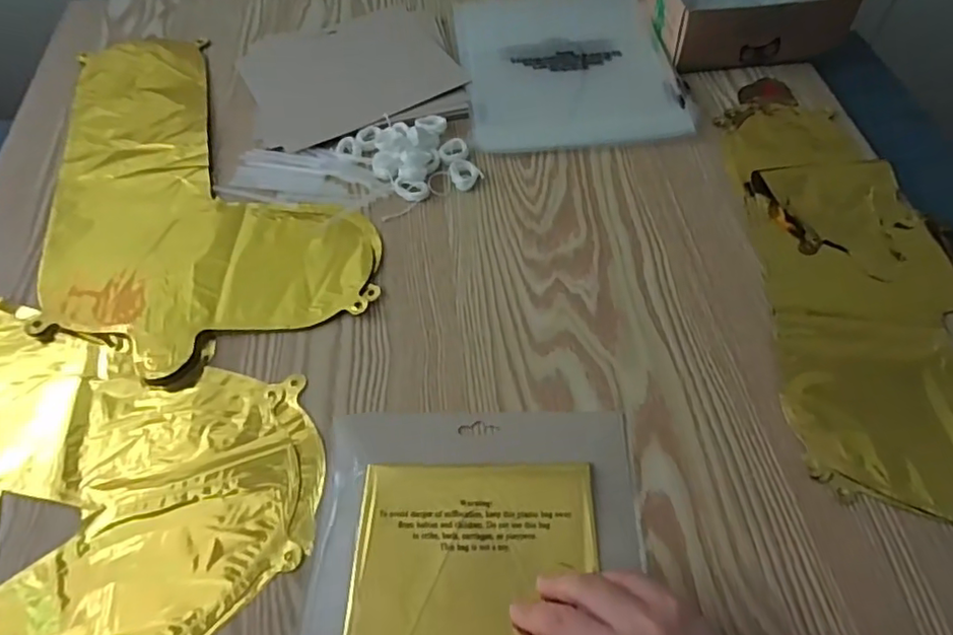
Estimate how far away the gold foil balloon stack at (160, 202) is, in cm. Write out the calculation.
Opposite edges: (41, 246), (383, 244)
Physical size ≈ 30.6 cm
Size in the image = sqrt((383 - 41)^2 + (246 - 244)^2) = 342 px
Focal length ≈ 600 px
Depth = focal length * physical size / size in the image = 600 * 30.6 / 342 = 53.7 cm
